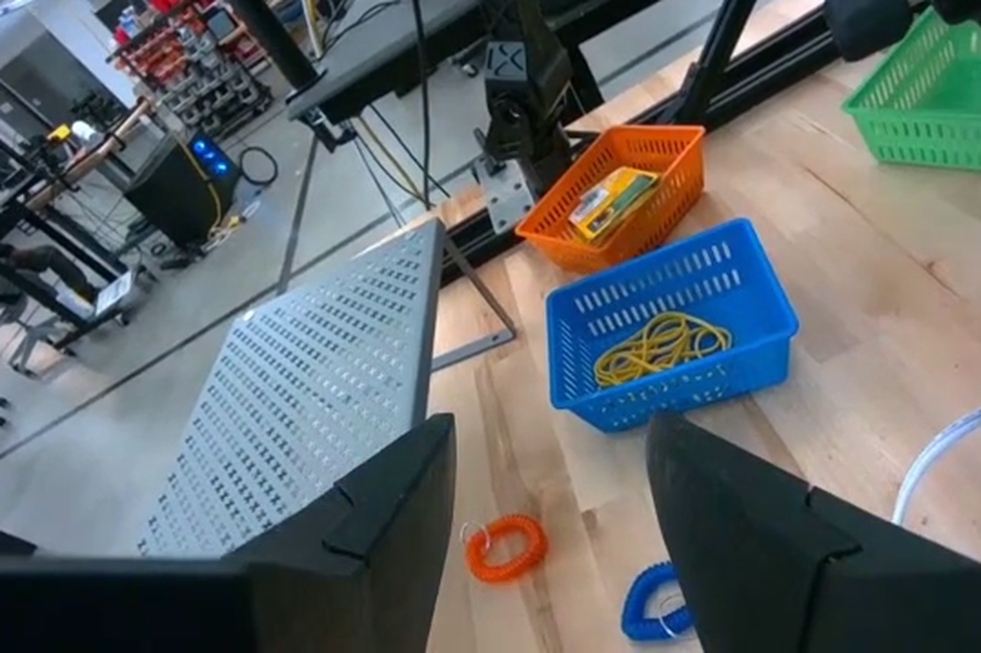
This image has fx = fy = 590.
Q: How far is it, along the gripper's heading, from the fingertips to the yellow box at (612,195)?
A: Approximately 42.9 cm
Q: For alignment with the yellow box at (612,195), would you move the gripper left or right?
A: Right
